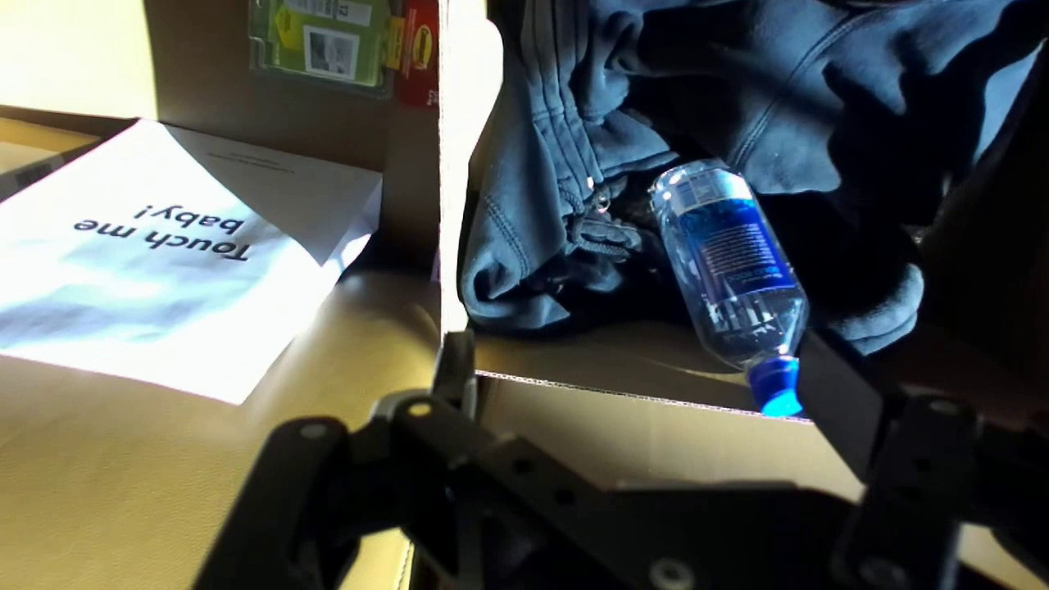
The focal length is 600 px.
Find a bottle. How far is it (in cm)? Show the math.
Location: (730, 253)
Endpoints: (690, 162), (792, 416)
Size in pixels = sqrt((792 - 690)^2 + (416 - 162)^2) = 274 px
Real size ≈ 18.2 cm
Distance = focal length * real size / size in pixels = 600 * 18.2 / 274 = 39.9 cm
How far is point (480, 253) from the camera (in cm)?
36.1
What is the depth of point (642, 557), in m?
0.071
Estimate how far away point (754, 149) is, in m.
0.380
